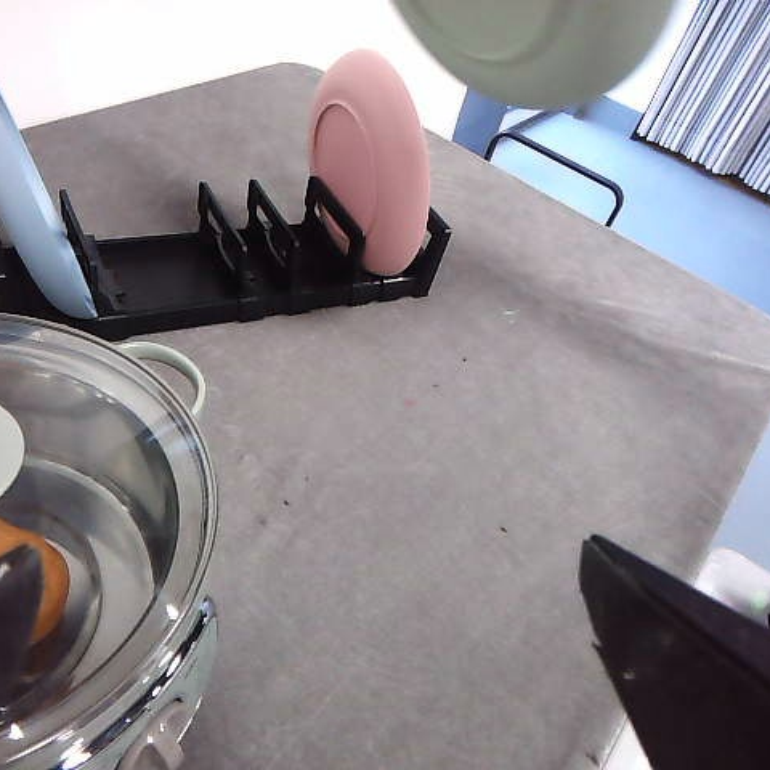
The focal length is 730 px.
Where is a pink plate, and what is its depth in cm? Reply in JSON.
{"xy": [368, 143], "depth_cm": 61.2}
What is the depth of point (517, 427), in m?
0.634
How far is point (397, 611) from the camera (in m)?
0.481
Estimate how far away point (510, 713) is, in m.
0.448
